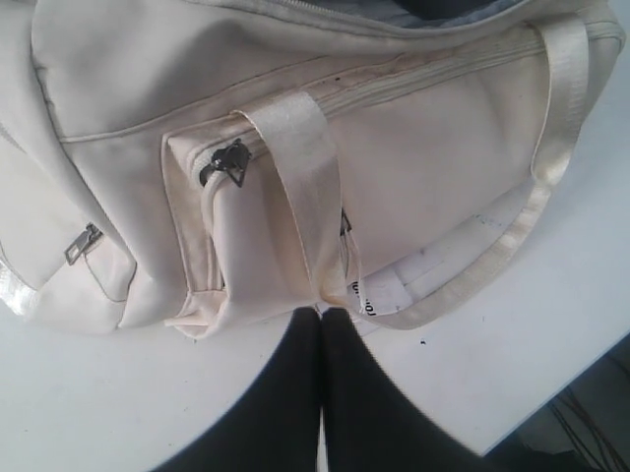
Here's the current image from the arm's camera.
camera-to-spot at column 552, row 150 distance	39.4cm
the spot at column 598, row 113 range from camera	52.3cm
sensor-to-spot at column 451, row 330 distance	37.0cm
farther object (the spot at column 508, row 164 | the spot at column 180, row 82)	the spot at column 508, row 164
